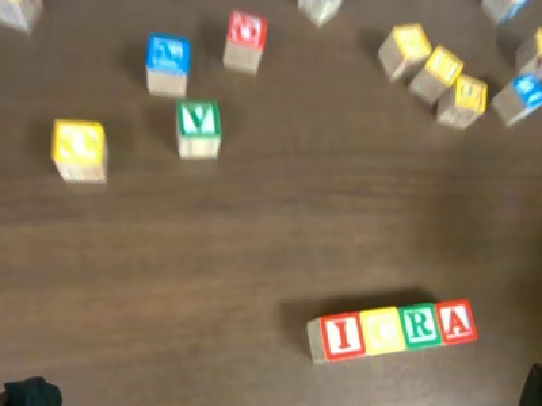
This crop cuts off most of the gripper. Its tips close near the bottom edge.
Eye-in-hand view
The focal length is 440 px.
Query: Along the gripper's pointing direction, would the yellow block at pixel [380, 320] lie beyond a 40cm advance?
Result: no
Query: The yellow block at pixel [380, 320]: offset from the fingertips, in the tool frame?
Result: right: 7.3cm, then down: 11.3cm, then forward: 18.6cm
